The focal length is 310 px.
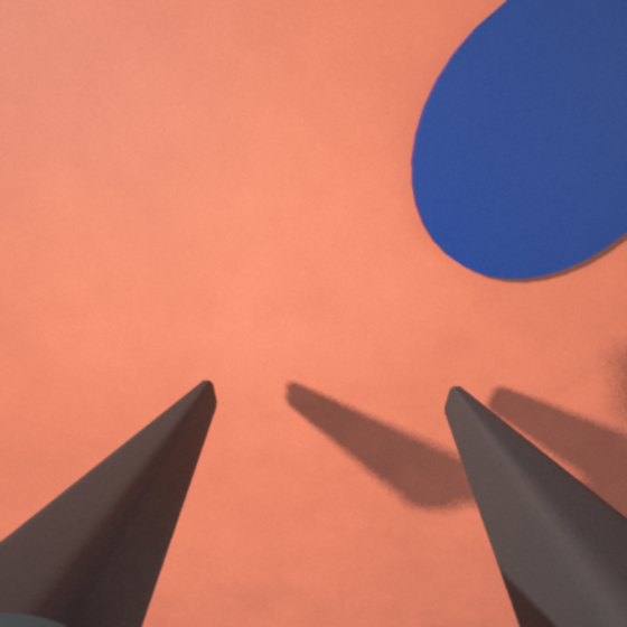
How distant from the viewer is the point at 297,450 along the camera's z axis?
167 millimetres

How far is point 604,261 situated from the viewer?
0.393 ft

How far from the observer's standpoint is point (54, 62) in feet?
0.314

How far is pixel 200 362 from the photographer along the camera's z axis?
0.143 meters

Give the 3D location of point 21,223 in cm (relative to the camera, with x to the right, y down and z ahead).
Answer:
(-11.0, -3.4, 11.7)

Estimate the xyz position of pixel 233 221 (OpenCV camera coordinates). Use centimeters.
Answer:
(-3.0, -3.4, 11.6)

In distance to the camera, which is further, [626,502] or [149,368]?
[626,502]

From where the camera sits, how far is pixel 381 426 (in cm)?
15.8

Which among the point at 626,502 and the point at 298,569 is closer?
the point at 626,502

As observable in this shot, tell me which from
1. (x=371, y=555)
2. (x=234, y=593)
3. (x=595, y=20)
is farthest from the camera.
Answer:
(x=234, y=593)

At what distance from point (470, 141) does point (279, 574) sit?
28.2cm

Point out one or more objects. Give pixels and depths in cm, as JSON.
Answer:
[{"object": "coaster", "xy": [527, 140], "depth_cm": 9.9}]

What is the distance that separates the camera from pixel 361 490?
0.593ft

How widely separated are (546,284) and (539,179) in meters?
0.043

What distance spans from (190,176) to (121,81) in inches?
1.28

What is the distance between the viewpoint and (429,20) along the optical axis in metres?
0.090

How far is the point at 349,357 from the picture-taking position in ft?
0.462

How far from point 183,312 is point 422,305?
101 mm
